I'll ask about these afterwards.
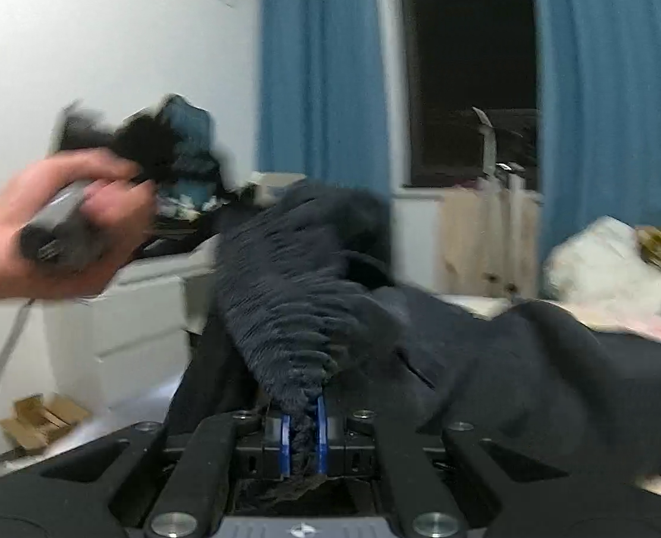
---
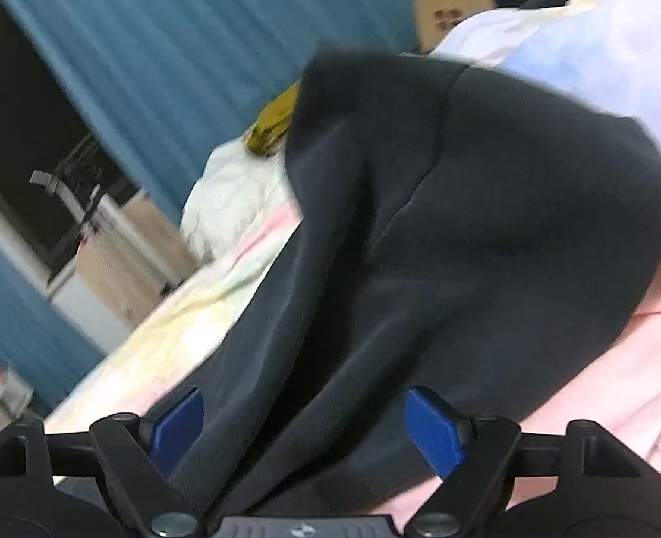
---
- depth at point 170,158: 1.57 metres
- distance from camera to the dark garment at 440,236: 0.23 metres
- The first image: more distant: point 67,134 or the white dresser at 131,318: The white dresser at 131,318
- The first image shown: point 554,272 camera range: 1.37 metres
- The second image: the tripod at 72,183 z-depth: 1.35 metres
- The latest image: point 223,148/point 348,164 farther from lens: Point 223,148
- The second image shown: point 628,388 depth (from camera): 0.16 metres
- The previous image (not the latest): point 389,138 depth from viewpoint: 2.03 metres
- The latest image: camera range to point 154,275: 1.60 metres
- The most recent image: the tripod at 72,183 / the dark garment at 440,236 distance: 1.50 metres
